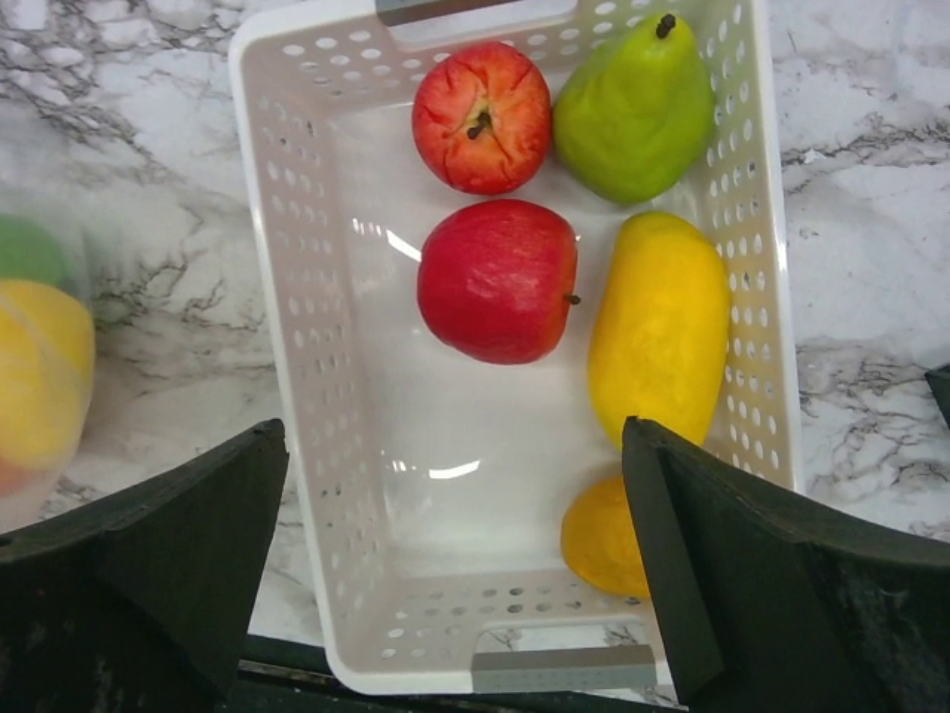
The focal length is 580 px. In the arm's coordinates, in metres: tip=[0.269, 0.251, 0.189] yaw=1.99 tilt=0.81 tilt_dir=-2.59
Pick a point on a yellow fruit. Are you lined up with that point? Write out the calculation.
Yellow fruit: at (661, 330)
Where the gripper would land if lowered vertically: (513, 374)
Offset right in the picture ≈ 0.070 m
Offset up in the picture ≈ 0.025 m
Picture right, in the arm's axes = (cos(yaw), sin(yaw)) = (cos(1.99), sin(1.99)) = (-0.407, 0.913)
Picture up, in the arm's axes = (-sin(yaw), cos(yaw)) = (-0.913, -0.407)
Move = offset right × picture right + offset up × picture up = 0.070 × (-0.407, 0.913) + 0.025 × (-0.913, -0.407) = (-0.051, 0.054) m
Target = tip + move = (0.269, 0.251) + (-0.051, 0.054) = (0.218, 0.305) m
Length of the move = √((-0.051)² + 0.054²) = 0.074 m
Lined up (within 0.02 m)? 0.074 ≥ 0.02, so no
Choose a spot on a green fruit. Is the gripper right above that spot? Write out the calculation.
Green fruit: at (634, 110)
Where the gripper would land if lowered vertically: (513, 374)
Offset right in the picture ≈ 0.055 m
Offset up in the picture ≈ 0.111 m
Picture right, in the arm's axes = (cos(yaw), sin(yaw)) = (cos(1.99), sin(1.99)) = (-0.407, 0.913)
Picture up, in the arm's axes = (-sin(yaw), cos(yaw)) = (-0.913, -0.407)
Move = offset right × picture right + offset up × picture up = 0.055 × (-0.407, 0.913) + 0.111 × (-0.913, -0.407) = (-0.124, 0.005) m
Target = tip + move = (0.269, 0.251) + (-0.124, 0.005) = (0.145, 0.256) m
Length of the move = √((-0.124)² + 0.005²) = 0.124 m
Lined up (within 0.02 m)? 0.124 ≥ 0.02, so no
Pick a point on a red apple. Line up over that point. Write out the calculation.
Red apple: at (483, 100)
Where the gripper would land if lowered vertically: (513, 374)
Offset right in the picture ≈ -0.005 m
Offset up in the picture ≈ 0.123 m
Picture right, in the arm's axes = (cos(yaw), sin(yaw)) = (cos(1.99), sin(1.99)) = (-0.407, 0.913)
Picture up, in the arm's axes = (-sin(yaw), cos(yaw)) = (-0.913, -0.407)
Move = offset right × picture right + offset up × picture up = -0.005 × (-0.407, 0.913) + 0.123 × (-0.913, -0.407) = (-0.110, -0.055) m
Target = tip + move = (0.269, 0.251) + (-0.110, -0.055) = (0.159, 0.196) m
Length of the move = √((-0.110)² + (-0.055)²) = 0.123 m
Lined up already (within 0.02 m)? 0.123 ≥ 0.02, so no
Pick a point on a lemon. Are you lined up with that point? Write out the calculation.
Lemon: at (48, 342)
Where the gripper would land if lowered vertically: (513, 374)
Offset right in the picture ≈ -0.198 m
Offset up in the picture ≈ 0.023 m
Picture right, in the arm's axes = (cos(yaw), sin(yaw)) = (cos(1.99), sin(1.99)) = (-0.407, 0.913)
Picture up, in the arm's axes = (-sin(yaw), cos(yaw)) = (-0.913, -0.407)
Move = offset right × picture right + offset up × picture up = -0.198 × (-0.407, 0.913) + 0.023 × (-0.913, -0.407) = (0.060, -0.190) m
Target = tip + move = (0.269, 0.251) + (0.060, -0.190) = (0.329, 0.061) m
Length of the move = √(0.060² + (-0.190)²) = 0.199 m
Lined up (within 0.02 m)? 0.199 ≥ 0.02, so no
